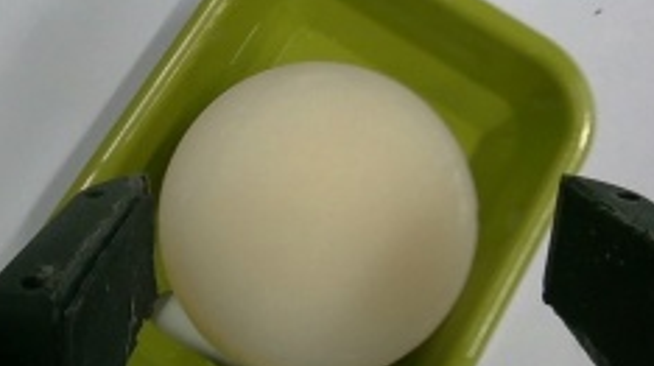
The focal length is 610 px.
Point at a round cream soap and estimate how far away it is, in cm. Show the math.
Pixel: (317, 196)
Endpoints: (204, 335), (429, 110)
Size in the image = √((429 − 204)² + (335 − 110)²) = 318 px
Actual size ≈ 6.6 cm
Depth = focal length × actual size / size in the image = 610 × 6.6 / 318 = 12.7 cm
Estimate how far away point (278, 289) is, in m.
0.117
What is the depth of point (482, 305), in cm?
13.0
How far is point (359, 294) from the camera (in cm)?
11.9
